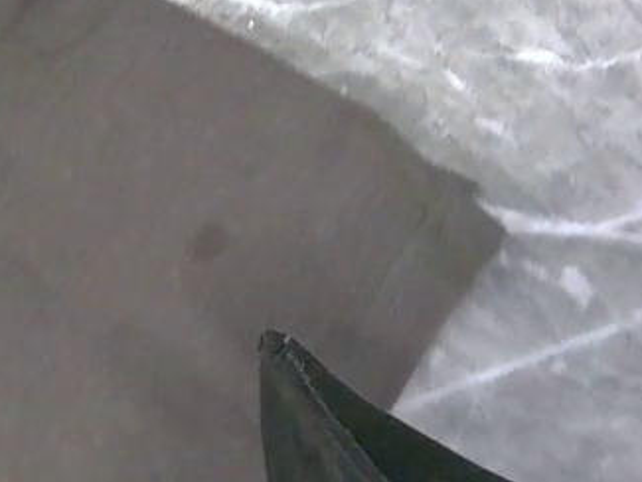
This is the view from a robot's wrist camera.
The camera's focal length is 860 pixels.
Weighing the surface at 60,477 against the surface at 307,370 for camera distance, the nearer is the surface at 307,370.
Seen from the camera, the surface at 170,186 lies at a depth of 199 millimeters.
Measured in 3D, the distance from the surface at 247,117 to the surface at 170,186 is 24 millimeters.
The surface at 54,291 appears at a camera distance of 204 millimeters.
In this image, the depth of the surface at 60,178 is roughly 200 millimeters.
